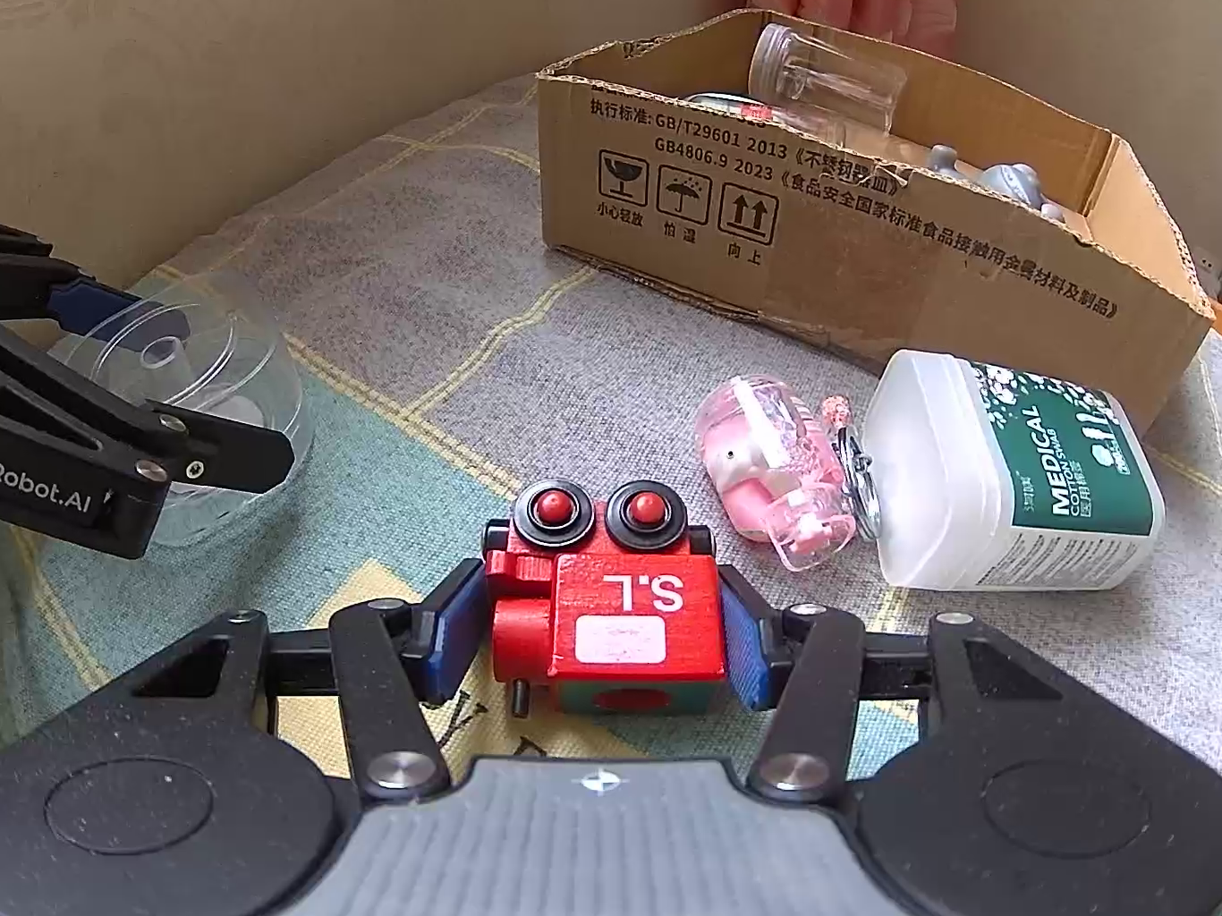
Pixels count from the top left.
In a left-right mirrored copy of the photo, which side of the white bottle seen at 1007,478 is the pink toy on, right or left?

Right

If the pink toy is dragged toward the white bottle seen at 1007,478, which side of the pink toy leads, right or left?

Right

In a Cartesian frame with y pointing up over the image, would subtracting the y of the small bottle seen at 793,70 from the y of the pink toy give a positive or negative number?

Negative

